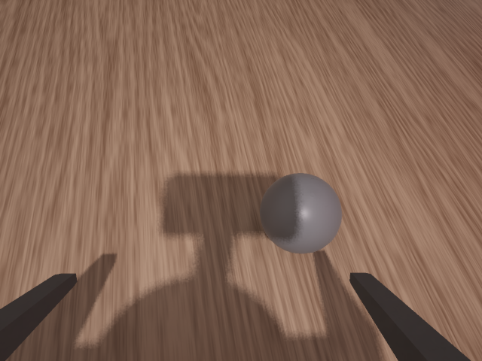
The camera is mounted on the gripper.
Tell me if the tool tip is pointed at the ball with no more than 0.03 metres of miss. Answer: No.
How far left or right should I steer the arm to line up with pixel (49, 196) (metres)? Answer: 0.102 to the left
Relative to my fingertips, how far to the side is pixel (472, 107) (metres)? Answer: 0.209 to the right
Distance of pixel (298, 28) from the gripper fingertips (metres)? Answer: 0.258
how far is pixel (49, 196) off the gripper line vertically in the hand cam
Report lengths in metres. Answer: 0.014 up
